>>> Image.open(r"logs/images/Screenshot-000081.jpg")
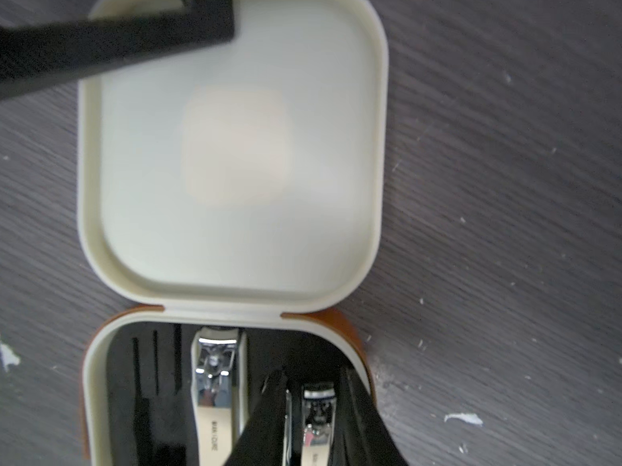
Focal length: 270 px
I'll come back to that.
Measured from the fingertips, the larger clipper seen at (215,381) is 0.040m away.
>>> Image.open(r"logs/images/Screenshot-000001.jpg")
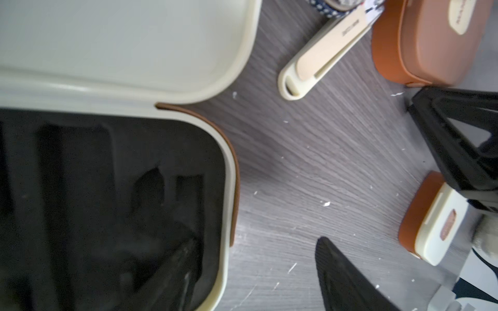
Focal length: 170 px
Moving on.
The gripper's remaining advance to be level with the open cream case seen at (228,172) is 0.015m.
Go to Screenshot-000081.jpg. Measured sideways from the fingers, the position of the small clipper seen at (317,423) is 0.002m to the left.
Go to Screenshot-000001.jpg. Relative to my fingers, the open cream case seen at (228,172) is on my left.
